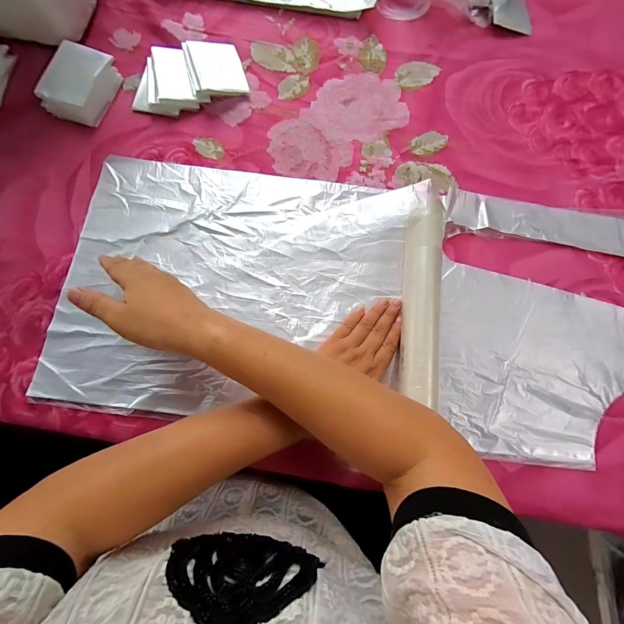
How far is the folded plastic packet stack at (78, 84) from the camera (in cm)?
41.6
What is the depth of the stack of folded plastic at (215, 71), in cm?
43.7
